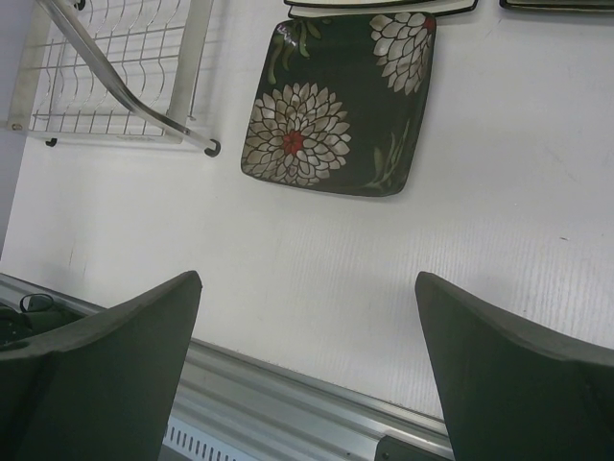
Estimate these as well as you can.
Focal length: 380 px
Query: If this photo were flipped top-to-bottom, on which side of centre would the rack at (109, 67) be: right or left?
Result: Left
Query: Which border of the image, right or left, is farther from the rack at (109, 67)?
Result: Right
